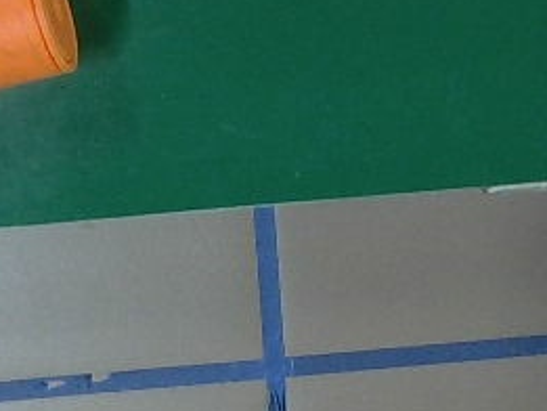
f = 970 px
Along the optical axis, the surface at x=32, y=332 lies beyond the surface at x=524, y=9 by 0.10 meters.
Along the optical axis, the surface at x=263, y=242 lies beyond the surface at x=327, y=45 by 0.09 meters.
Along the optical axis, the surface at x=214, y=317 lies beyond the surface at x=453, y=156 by 0.09 meters.
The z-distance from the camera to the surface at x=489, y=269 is 0.47 meters.
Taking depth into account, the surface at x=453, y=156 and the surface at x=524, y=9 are 0.06 meters apart.
